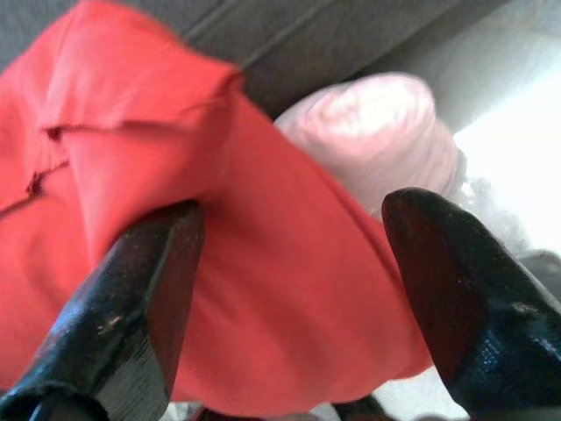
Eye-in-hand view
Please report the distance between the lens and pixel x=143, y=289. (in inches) 2.4
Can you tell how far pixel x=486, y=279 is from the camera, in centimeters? 6.0
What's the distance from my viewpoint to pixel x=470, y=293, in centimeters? 6.2
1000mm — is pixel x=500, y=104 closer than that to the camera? Yes
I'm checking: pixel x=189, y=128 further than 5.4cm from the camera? Yes
